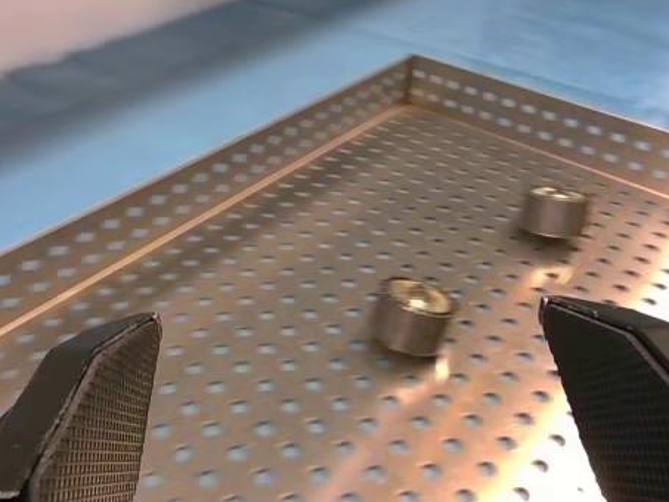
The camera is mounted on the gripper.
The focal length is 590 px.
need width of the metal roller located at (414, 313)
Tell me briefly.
Around 3.2 cm across.
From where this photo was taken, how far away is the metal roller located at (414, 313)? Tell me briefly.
Roughly 25.7 cm.
